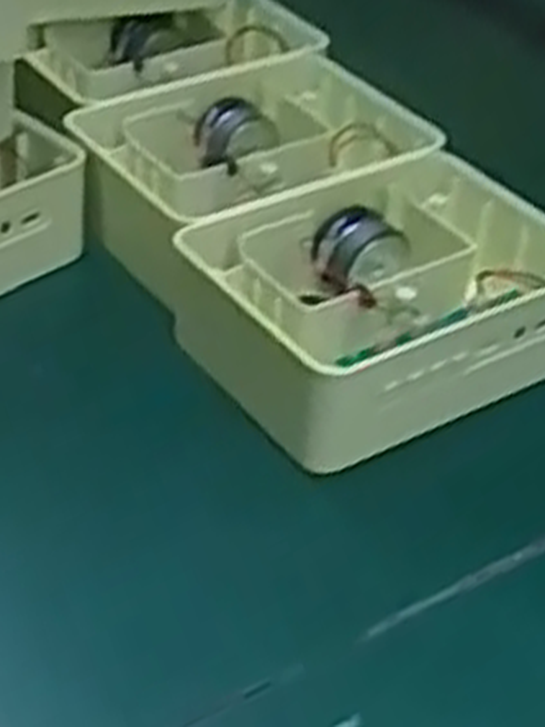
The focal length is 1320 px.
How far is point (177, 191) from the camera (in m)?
0.569
